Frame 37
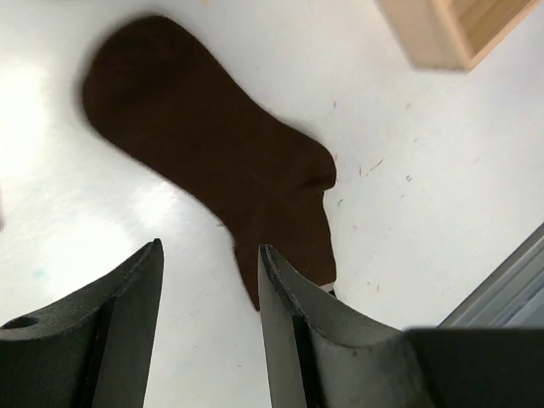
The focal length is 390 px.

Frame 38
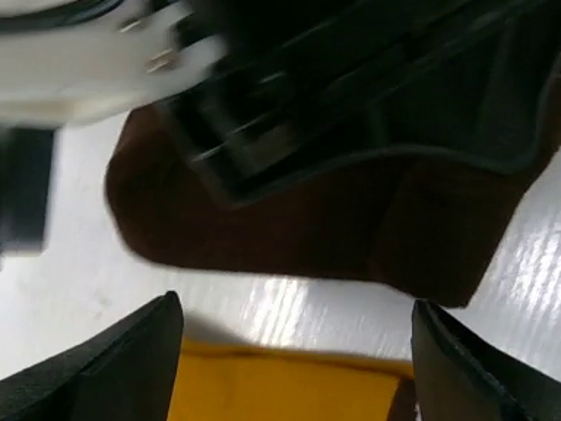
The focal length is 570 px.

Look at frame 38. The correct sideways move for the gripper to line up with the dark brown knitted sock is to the right.
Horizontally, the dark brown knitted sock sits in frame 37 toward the left.
